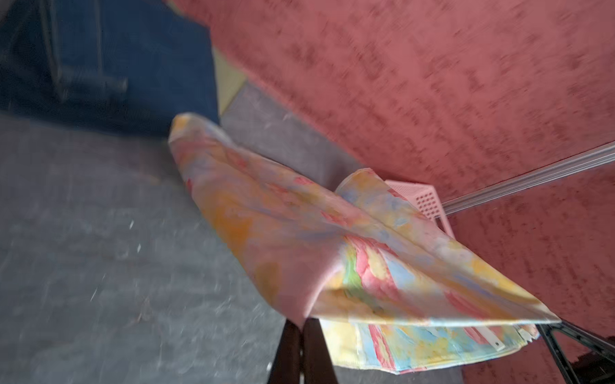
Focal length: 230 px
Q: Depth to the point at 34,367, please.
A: 19.8 centimetres
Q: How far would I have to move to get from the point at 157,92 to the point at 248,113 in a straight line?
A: 19.8 centimetres
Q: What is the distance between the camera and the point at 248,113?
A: 48.4 centimetres
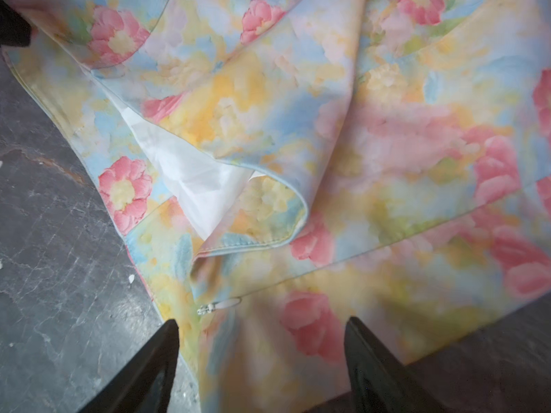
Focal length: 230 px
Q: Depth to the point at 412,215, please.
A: 14.5 centimetres
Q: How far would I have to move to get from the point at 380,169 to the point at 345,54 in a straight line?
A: 6.9 centimetres
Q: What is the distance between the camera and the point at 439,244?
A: 14.1 centimetres
